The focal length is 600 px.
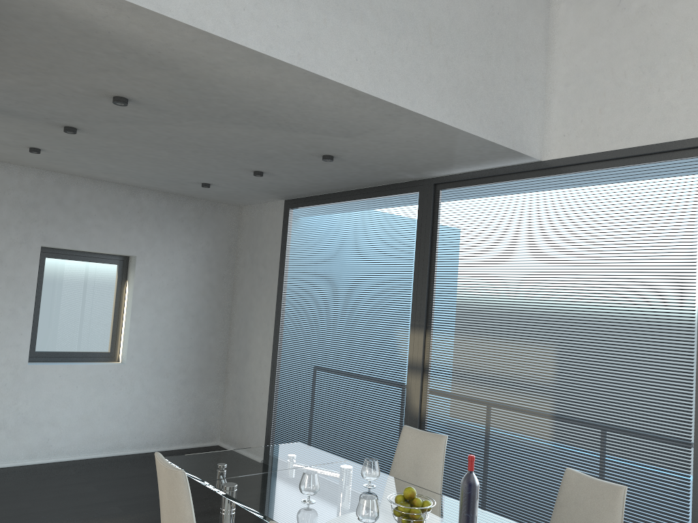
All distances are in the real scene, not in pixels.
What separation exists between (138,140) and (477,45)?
93.8 inches

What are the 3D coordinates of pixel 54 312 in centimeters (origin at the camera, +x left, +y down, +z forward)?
(286, 49, 587)

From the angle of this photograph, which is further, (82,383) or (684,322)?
(82,383)

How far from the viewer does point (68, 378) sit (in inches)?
226

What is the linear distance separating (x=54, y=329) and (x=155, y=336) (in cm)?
95

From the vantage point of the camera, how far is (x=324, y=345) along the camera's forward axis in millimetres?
5528

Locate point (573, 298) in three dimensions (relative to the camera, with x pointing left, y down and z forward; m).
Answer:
(-1.39, 0.23, 3.74)

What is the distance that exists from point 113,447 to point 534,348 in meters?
4.32

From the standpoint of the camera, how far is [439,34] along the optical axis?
3349 millimetres

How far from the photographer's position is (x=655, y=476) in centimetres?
327

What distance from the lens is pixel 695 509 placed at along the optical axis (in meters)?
3.11

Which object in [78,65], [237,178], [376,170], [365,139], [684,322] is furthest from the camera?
[237,178]

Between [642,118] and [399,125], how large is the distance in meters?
1.43

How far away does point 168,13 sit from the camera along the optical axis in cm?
232

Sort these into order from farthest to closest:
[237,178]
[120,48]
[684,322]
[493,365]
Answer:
[237,178]
[493,365]
[684,322]
[120,48]

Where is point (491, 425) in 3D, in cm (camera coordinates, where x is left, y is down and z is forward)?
(-97, 111, 411)

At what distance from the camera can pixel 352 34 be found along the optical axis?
2.93 m

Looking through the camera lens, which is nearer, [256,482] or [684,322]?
[256,482]

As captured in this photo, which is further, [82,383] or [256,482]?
[82,383]

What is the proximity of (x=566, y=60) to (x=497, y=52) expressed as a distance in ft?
1.87

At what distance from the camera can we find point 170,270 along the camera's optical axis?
6417mm

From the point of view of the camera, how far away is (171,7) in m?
2.33

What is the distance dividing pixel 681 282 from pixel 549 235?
85 centimetres
